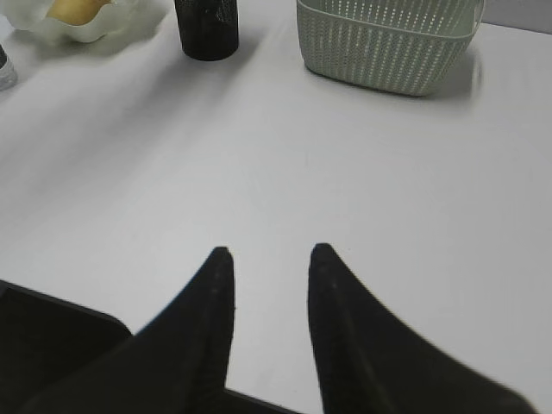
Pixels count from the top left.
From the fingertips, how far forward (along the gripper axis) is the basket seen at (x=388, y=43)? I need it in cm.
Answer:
37.6 centimeters
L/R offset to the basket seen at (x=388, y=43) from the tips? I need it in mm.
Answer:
130 millimeters to the right
